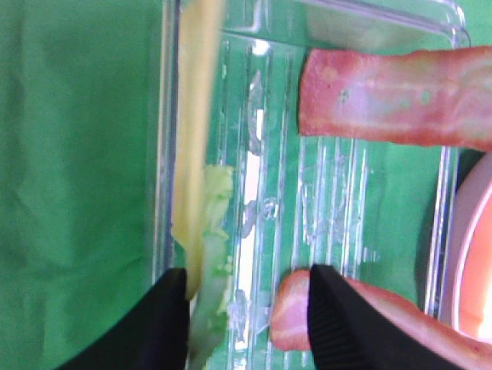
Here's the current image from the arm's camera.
To line the gripper up with the bacon @ (445,97) in its own frame, it must move 1.7 inches up.
To line the gripper up with the bacon @ (445,97), it needs to move 3.5 inches to the right.
The approach depth from the fingertips to the bacon @ (445,97) is about 3.4 inches.
